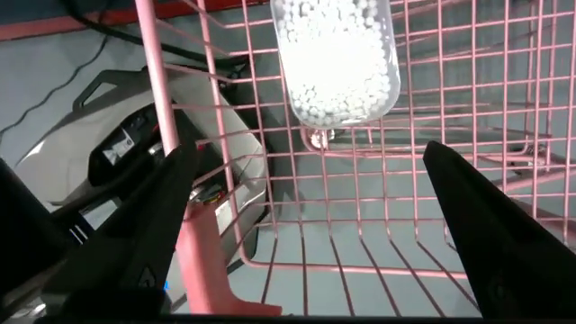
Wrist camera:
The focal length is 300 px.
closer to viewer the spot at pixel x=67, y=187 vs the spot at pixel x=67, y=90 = The spot at pixel x=67, y=187
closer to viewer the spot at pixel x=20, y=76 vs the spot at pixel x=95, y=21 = The spot at pixel x=95, y=21
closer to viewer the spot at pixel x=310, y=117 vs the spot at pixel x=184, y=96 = The spot at pixel x=310, y=117
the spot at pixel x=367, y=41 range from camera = 6.4 inches
